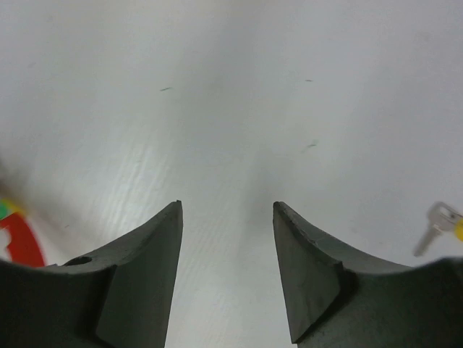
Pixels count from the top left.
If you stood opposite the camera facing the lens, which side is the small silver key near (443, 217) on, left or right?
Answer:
left
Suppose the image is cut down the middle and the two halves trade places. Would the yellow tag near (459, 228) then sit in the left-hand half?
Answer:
yes
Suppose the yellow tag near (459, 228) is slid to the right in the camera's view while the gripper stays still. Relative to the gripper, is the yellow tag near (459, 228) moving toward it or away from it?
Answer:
away from it
